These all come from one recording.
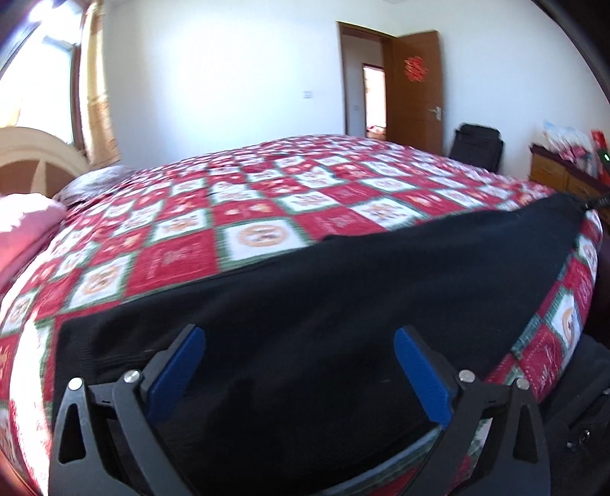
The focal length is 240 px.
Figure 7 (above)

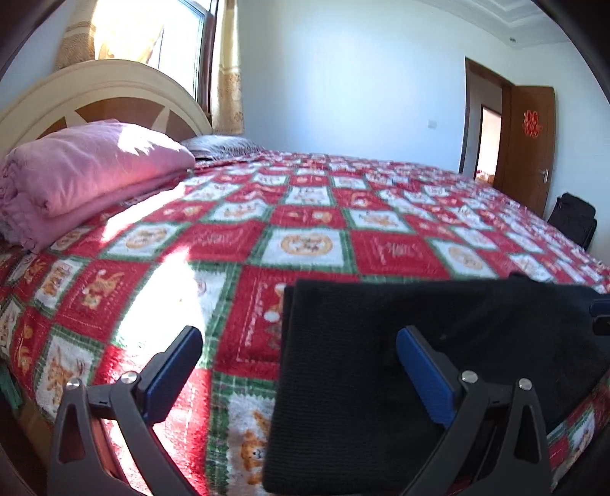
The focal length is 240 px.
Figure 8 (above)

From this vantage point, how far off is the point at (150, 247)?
Its depth is about 0.7 feet.

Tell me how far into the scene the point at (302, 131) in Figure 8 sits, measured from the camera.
It's about 6.8 feet away.

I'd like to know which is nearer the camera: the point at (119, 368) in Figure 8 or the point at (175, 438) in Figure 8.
Looks like the point at (175, 438) in Figure 8.

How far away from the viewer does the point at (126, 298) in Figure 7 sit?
It's 0.5 feet away.

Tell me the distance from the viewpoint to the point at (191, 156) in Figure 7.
Estimated at 6.4 feet.

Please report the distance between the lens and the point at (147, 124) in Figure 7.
The camera is 5.2 feet from the point at (147, 124) in Figure 7.

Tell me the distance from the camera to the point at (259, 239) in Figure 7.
The depth is 0.8 feet.

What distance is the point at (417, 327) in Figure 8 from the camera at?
0.4 feet, roughly.

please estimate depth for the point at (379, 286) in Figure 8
Looks like 0.5 feet.

